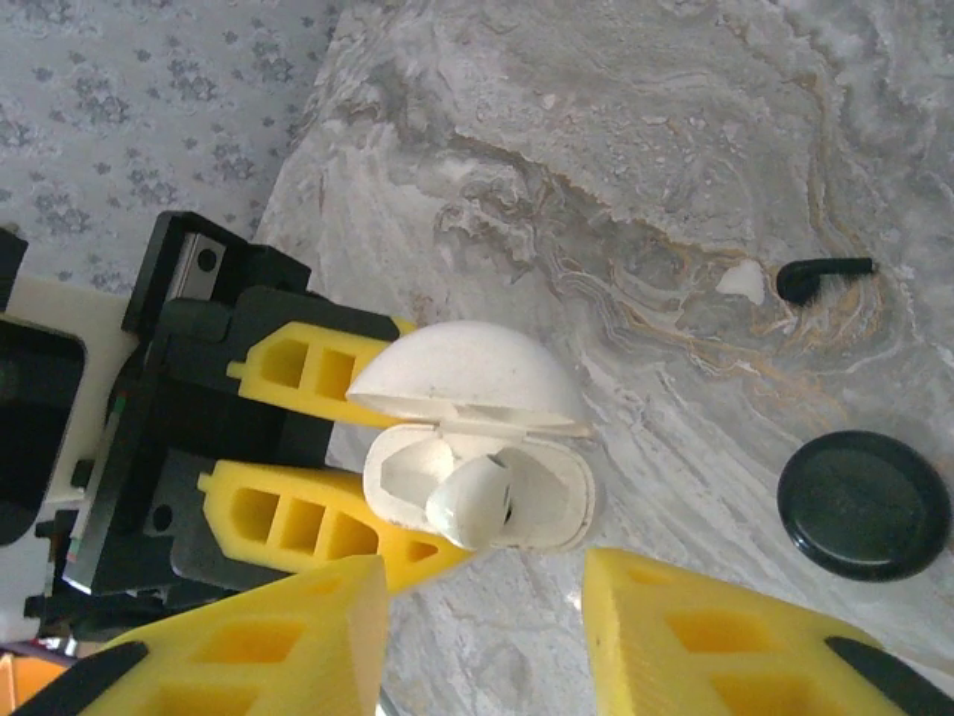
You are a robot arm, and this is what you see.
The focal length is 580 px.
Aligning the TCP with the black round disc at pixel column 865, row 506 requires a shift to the right.
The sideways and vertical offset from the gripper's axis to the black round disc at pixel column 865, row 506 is 124 mm to the right and 51 mm down.
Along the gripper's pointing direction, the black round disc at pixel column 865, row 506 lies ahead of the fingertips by 78 mm.
